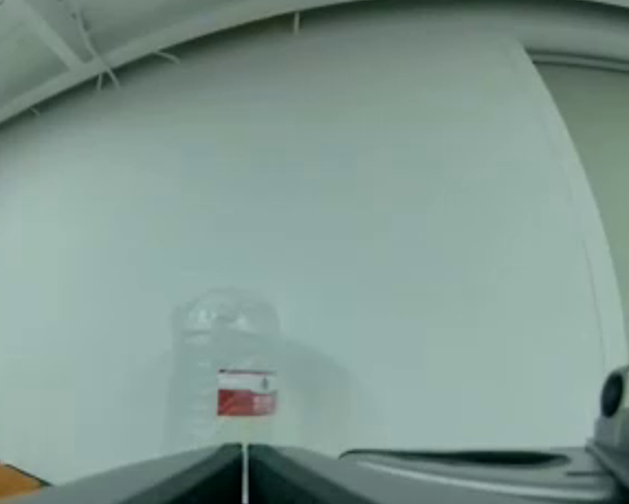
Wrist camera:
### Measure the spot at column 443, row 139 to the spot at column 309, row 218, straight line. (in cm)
56.6 centimeters

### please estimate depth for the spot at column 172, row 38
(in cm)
146.1 centimeters

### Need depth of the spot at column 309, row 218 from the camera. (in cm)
111.6 centimeters

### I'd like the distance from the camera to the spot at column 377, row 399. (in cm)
86.0 centimeters

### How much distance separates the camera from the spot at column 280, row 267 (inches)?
41.7 inches

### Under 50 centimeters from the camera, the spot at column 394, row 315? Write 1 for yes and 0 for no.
0

